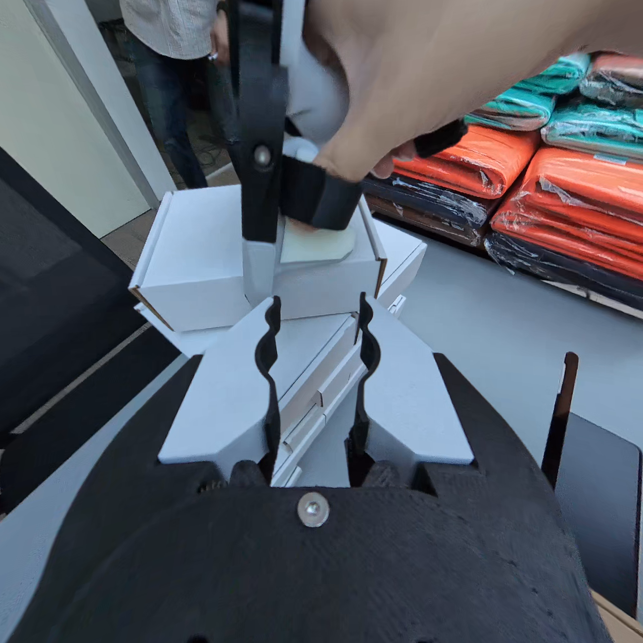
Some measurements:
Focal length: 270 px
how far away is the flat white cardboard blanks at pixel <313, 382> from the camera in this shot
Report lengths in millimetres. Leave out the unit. 203
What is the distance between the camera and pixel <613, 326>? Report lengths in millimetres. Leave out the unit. 510
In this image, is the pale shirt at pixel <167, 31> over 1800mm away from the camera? no
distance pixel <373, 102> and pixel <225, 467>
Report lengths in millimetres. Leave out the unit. 122
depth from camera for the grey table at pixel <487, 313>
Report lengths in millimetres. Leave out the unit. 534
